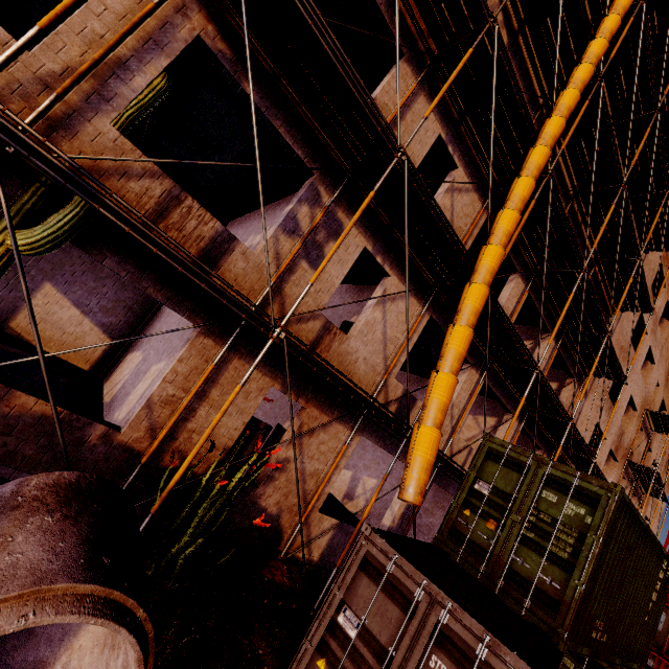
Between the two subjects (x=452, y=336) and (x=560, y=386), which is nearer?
(x=452, y=336)

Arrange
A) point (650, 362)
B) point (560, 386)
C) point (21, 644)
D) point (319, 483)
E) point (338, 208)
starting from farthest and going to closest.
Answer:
point (650, 362)
point (560, 386)
point (319, 483)
point (338, 208)
point (21, 644)

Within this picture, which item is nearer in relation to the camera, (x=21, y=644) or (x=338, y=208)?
(x=21, y=644)

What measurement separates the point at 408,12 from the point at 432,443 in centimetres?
936

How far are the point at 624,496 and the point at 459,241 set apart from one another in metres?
5.51

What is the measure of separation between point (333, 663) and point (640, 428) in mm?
30760

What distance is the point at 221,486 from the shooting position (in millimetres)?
6930

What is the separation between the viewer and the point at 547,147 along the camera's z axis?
7586mm

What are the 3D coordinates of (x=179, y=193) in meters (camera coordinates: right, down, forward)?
(-2.67, -2.42, 5.75)

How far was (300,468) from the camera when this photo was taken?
8.00 meters

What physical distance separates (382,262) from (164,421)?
6019 mm

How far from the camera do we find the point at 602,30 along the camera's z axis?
28.4ft

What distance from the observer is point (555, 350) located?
47.3 ft

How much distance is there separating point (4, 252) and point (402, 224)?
7.15 m

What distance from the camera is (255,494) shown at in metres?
7.41

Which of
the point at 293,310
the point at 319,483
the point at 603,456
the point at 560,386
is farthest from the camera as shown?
the point at 603,456

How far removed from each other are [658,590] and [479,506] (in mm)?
5261

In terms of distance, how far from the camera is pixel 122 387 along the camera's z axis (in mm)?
9477

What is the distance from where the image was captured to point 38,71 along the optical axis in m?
4.59

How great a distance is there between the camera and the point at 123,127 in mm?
5258

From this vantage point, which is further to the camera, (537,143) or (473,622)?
(537,143)

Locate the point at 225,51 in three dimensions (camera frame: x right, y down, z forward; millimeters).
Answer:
(-1910, -4943, 5848)

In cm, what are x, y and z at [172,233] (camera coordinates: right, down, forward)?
(-279, -174, 579)
